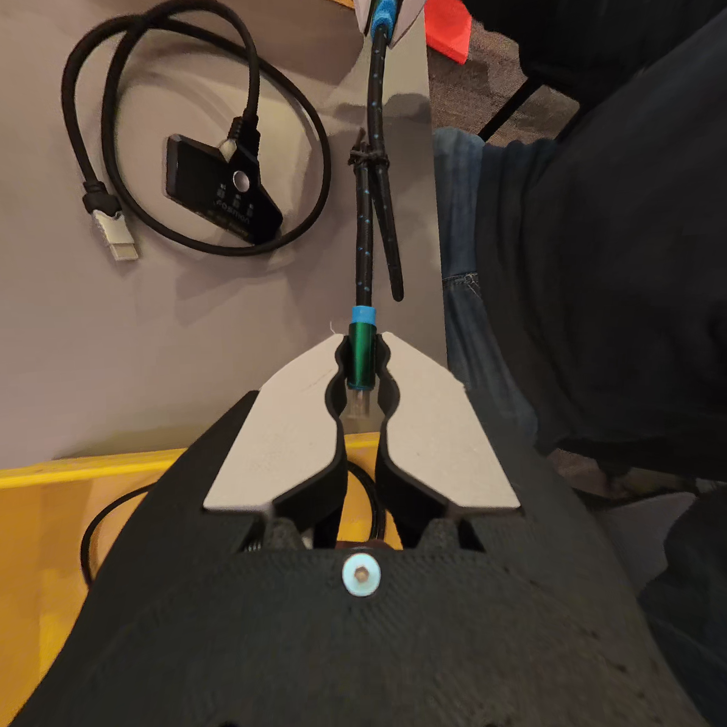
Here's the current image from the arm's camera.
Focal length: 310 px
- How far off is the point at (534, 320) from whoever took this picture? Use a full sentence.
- The estimated depth of the point at (534, 320) from the camera is 34.6 cm.
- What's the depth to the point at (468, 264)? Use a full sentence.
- The scene depth at the point at (468, 264) is 37.7 cm.
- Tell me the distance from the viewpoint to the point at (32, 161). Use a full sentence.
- The camera's distance to the point at (32, 161) comes out to 23.3 cm.
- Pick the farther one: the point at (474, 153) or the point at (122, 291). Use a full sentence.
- Of the pair the point at (474, 153) and the point at (122, 291), the one farther out is the point at (474, 153).
